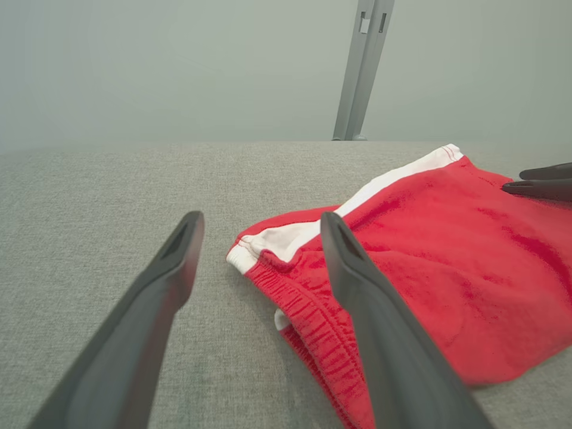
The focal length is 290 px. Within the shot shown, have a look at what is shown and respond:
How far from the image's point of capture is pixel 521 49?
63.2 centimetres

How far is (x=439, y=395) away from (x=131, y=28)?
0.616m

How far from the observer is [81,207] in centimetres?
22.6

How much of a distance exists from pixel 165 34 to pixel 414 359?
59.6 centimetres

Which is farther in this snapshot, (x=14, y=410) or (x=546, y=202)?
(x=546, y=202)

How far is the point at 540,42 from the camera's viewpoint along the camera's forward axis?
0.628 metres

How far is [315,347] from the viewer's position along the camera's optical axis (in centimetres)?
14.7

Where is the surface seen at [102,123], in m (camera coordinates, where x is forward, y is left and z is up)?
(0.558, 0.378, 0.188)

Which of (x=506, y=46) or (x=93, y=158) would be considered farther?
(x=506, y=46)

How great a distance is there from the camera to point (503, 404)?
0.153 meters

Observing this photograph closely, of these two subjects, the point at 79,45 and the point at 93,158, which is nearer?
the point at 93,158

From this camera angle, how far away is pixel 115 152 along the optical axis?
301 mm

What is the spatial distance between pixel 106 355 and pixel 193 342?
0.107 m

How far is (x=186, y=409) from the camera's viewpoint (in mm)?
133

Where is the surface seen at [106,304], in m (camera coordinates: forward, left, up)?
(0.165, 0.108, -0.054)

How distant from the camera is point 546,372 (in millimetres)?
168

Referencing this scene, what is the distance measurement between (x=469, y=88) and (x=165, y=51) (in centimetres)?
65.0
